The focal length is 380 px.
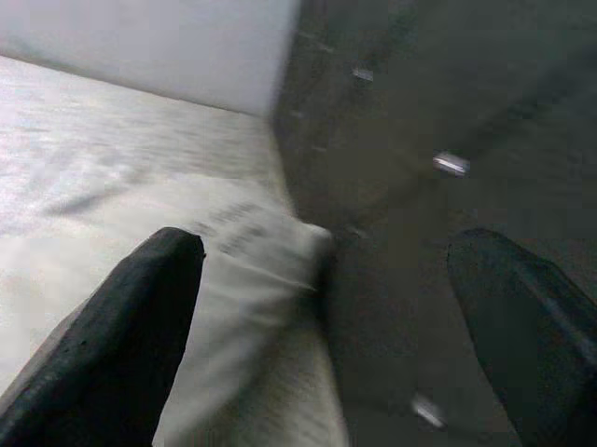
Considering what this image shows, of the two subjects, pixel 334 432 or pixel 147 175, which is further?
pixel 147 175

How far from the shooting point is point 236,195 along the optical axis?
0.52m

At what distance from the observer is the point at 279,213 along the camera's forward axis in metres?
0.54

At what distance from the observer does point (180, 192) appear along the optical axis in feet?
1.61

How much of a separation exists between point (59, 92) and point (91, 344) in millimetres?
1224

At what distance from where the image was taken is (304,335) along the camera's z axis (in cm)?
53.9

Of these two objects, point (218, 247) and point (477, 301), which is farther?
point (218, 247)

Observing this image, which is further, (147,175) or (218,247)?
(147,175)

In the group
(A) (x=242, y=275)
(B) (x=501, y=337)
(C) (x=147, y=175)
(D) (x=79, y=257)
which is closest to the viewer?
(B) (x=501, y=337)

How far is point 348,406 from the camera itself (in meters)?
0.43

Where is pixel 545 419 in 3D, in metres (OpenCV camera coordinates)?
(0.044, 0.035, 0.067)

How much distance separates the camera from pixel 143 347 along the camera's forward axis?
6.7 centimetres

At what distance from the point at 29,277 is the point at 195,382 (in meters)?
0.16

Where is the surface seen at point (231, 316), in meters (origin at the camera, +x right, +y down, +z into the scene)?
(-0.065, 0.092, 0.369)

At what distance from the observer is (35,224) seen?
0.39 m

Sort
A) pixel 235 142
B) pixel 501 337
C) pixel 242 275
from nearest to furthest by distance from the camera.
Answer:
pixel 501 337 → pixel 242 275 → pixel 235 142

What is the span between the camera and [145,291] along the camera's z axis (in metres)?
0.07

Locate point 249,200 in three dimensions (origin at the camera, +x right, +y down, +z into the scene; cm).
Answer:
(-6.7, -2.9, 52.6)

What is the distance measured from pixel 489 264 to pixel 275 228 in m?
0.43

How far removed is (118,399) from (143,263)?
0.083 feet

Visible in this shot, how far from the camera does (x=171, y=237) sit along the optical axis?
0.09 m

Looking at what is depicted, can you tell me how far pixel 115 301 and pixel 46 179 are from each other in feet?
2.52

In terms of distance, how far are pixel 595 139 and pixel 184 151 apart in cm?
86.0
